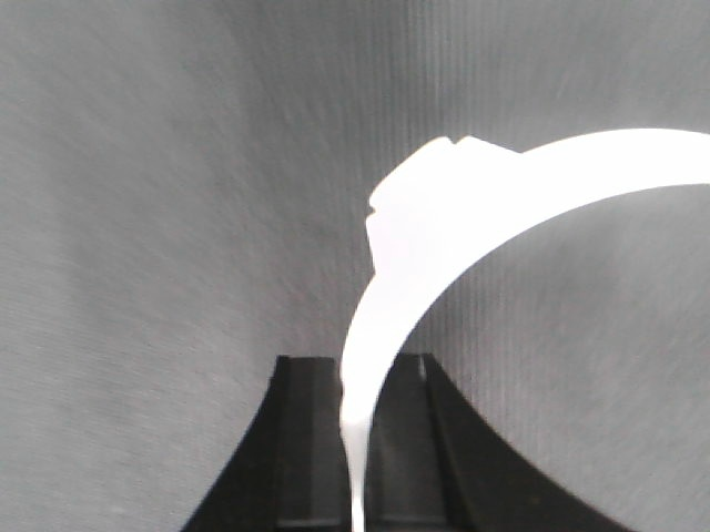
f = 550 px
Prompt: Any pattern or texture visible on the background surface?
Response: It has faint, blurry streaks and mottled lighter and darker patches.

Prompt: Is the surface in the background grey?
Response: Yes, the background surface is grey.

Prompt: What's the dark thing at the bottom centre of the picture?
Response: Black gripper fingers

Prompt: I want to know how far the spot at pixel (x=343, y=112) is from the camera. Measure in centimeters.
Response: About 17.4cm.

